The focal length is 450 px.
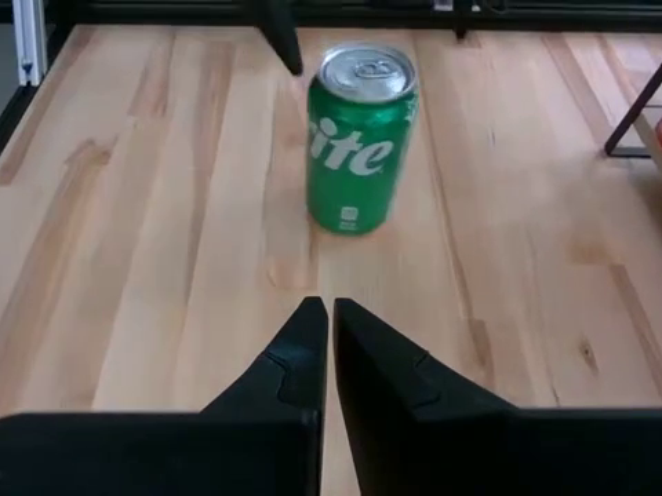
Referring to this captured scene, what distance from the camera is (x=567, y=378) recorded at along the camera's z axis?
0.28 metres

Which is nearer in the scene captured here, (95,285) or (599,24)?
(95,285)

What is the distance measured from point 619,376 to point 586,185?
0.526 ft

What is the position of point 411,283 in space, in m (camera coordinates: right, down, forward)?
(0.055, 0.024, 0.316)

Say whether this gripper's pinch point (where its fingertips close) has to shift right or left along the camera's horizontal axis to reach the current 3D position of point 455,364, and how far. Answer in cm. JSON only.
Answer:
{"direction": "right", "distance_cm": 7.5}

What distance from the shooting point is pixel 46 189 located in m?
0.34

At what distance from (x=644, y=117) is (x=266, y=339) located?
0.33m

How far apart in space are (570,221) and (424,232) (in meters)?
0.11

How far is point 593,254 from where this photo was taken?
0.34m

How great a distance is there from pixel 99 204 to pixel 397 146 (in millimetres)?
232

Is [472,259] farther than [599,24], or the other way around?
[599,24]

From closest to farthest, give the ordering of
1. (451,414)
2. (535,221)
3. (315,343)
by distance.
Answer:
(451,414) → (315,343) → (535,221)

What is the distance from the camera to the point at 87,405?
0.834 feet

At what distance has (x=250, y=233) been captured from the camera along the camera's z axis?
1.089 feet

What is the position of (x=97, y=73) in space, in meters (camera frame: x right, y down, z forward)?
(-0.235, -0.175, 0.429)

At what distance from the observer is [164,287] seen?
0.990ft

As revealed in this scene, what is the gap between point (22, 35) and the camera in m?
0.41

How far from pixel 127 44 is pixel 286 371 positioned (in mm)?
503

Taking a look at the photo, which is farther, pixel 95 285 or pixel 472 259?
pixel 472 259

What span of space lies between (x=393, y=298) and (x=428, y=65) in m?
0.27

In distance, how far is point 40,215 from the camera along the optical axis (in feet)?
1.07

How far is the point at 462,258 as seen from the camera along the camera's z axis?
33.0 cm

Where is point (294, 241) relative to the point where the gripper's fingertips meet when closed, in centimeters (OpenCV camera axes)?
(-2.9, -2.2, 22.0)

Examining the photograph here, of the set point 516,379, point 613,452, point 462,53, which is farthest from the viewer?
point 462,53

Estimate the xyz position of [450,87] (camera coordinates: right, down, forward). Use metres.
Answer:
(0.114, -0.155, 0.442)

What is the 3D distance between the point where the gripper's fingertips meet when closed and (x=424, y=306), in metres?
0.21

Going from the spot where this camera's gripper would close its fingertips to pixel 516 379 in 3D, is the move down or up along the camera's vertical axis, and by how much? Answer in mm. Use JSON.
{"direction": "down", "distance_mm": 63}
